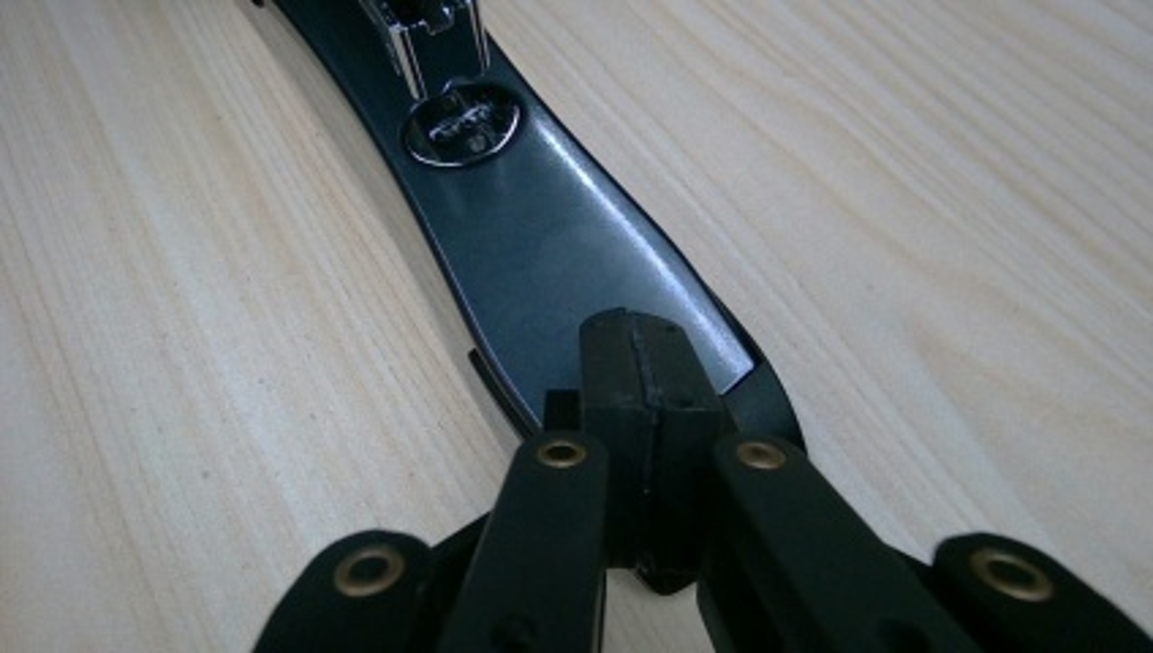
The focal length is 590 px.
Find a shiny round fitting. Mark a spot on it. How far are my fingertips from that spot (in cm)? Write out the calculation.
Where the fingertips would meet: pixel (622, 360), depth ≈ 11.2 cm
Shiny round fitting: pixel (463, 126), depth ≈ 13.6 cm
Ahead = object depth - fingertip depth = 13.6 - 11.2 = 2.4 cm
Right of the fingertips ≈ -3.5 cm
Down from the fingertips ≈ -5.3 cm
Straight-line distance = √(ahead² + right² + down²) = √(2.4² + (-3.5)² + (-5.3)²) = 6.8 cm
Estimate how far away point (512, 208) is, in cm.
12.9
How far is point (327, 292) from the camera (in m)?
0.138
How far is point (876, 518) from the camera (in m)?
0.119
